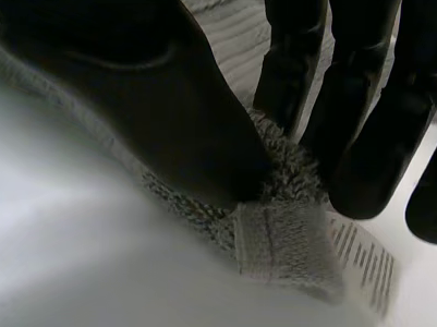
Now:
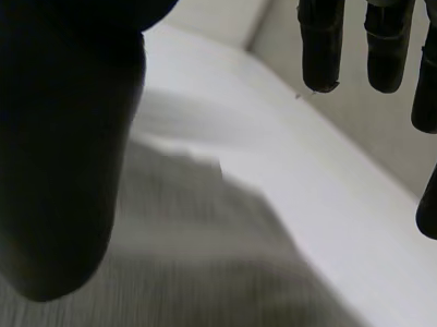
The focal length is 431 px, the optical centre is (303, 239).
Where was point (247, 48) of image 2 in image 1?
out of view
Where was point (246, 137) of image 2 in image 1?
out of view
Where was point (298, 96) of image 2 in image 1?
out of view
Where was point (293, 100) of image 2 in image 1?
out of view
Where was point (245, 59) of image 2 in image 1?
out of view
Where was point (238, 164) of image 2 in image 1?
out of view
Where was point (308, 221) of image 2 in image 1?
out of view
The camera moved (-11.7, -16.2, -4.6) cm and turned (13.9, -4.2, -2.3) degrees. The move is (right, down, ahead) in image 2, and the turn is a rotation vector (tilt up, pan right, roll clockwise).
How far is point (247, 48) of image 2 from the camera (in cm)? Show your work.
Same point in image 1: out of view, so can't triangulate
Depth by eye: about 88.4 cm
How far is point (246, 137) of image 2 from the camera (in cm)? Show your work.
Same point in image 1: out of view, so can't triangulate
Depth by eye: about 54.5 cm
